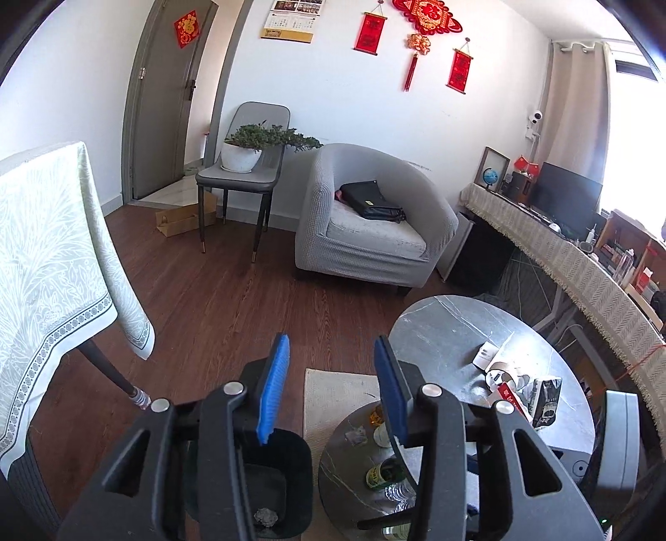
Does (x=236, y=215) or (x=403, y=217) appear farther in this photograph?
(x=236, y=215)

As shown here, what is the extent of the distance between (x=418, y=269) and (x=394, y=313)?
24.7 centimetres

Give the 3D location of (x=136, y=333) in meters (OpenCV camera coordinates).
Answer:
(-0.375, 0.113, 0.381)

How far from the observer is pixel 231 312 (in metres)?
0.988

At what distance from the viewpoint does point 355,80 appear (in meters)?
1.201

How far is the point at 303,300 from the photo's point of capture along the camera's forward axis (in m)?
1.166

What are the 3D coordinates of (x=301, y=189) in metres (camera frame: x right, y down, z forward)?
(-0.189, -0.546, 1.563)

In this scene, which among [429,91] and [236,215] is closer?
[429,91]

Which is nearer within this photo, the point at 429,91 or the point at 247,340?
the point at 247,340

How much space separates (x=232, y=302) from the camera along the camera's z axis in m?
1.041

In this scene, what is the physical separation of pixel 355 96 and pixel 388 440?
5.414 ft

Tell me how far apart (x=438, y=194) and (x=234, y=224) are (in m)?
1.291

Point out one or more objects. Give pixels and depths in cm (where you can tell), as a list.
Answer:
- beige rug (328, 395): 78.7 cm
- cloth-covered table (45, 266)
- grey armchair (374, 224): 116.1 cm
- crumpled grey wad (265, 517)
- plant (246, 166): 118.3 cm
- bin (287, 470): 50.1 cm

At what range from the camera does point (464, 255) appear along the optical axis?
5.067ft

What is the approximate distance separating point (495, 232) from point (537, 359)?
1.366 meters

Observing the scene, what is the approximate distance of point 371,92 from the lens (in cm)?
124.0

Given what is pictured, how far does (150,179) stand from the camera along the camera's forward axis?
1.750m

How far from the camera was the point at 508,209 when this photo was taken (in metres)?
1.167
